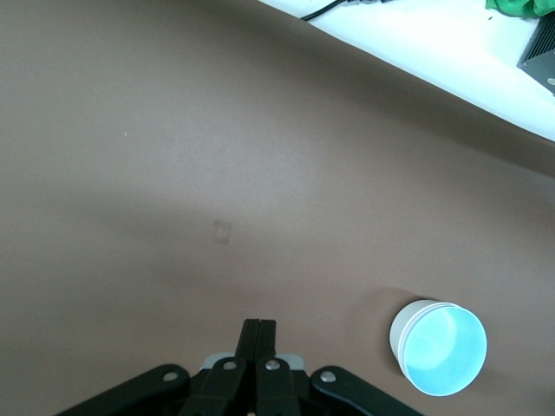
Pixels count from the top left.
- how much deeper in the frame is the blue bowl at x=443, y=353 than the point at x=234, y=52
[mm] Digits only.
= 69
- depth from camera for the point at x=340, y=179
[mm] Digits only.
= 440
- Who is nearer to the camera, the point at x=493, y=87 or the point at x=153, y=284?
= point at x=153, y=284
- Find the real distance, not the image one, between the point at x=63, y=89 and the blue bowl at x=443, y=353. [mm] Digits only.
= 590
